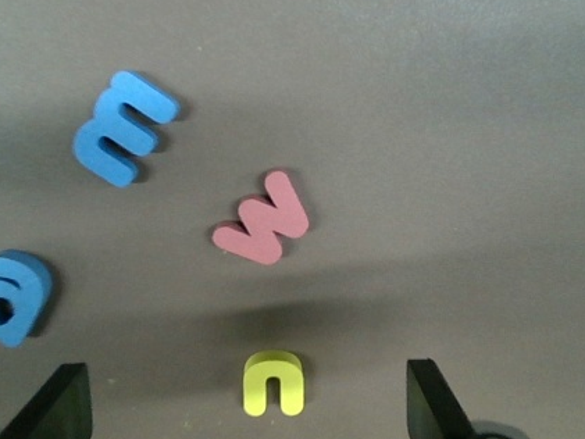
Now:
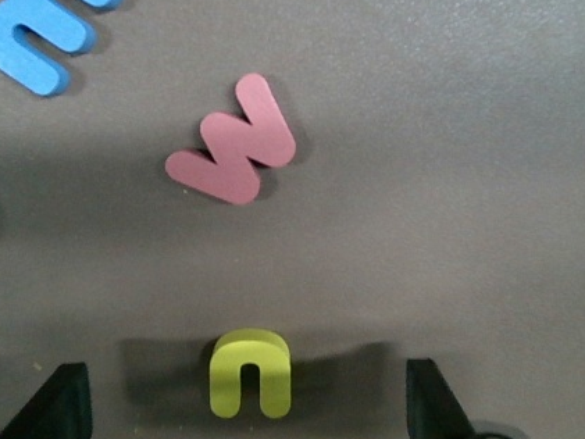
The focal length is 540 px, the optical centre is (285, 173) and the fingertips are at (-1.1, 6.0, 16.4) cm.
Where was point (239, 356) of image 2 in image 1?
[264, 372]
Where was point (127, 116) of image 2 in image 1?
[182, 198]
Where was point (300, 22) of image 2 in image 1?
[313, 128]
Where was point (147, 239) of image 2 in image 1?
[196, 287]
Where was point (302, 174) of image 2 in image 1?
[314, 237]
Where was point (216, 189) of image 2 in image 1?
[249, 253]
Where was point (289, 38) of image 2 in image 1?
[304, 139]
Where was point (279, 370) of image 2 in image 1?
[295, 381]
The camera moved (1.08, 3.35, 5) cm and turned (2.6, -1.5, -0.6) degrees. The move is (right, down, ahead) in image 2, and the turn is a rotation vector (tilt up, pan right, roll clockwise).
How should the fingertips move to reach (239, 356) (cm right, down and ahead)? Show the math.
Same point in image 1: (264, 372)
Lens distortion: small
With the camera's turn undone = (264, 372) rotated by (-2.6, 1.5, 0.6) degrees = (276, 400)
Disparity in y = 400 - 356 = 44 px
Pixels from centre = 400 - 173 = 227 px
Depth = (focal length * move down - pixels from centre * move ahead) / disparity = (540 * 3.35 - 227 * 5) / 44 = (1809 - 1135) / 44 = 674 / 44 = 15.3 cm
Right of the camera = (x - centre x) * depth / focal length = (239 - 285) * 15.3 / 540 = -1.3 cm
Down from the camera = (y - centre y) * depth / focal length = (356 - 173) * 15.3 / 540 = 5.2 cm
Offset = (right, down, depth) - fingertips = (-1.3, 5.2, 15.3) - (-1.1, 6.0, 16.4) = (-0.2, -0.8, -1.1) cm
Between the fingers? yes
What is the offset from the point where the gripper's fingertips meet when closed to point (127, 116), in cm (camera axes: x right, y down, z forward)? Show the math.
Same point in image 1: (182, 198)
Lens distortion: small
With the camera's turn undone = (182, 198) rotated by (-2.6, 1.5, 0.6) degrees = (196, 221)
Disparity in y = 221 - 116 = 105 px
Pixels from centre = 221 - 173 = 48 px
Depth = (focal length * move down - pixels from centre * move ahead) / disparity = (540 * 3.35 - 48 * 5) / 105 = (1809 - 240) / 105 = 1569 / 105 = 14.9 cm
Right of the camera = (x - centre x) * depth / focal length = (127 - 285) * 14.9 / 540 = -4.4 cm
Down from the camera = (y - centre y) * depth / focal length = (116 - 173) * 14.9 / 540 = -1.6 cm
Offset = (right, down, depth) - fingertips = (-4.4, -1.6, 14.9) - (-1.1, 6.0, 16.4) = (-3.3, -7.6, -1.5) cm
Between the fingers? no
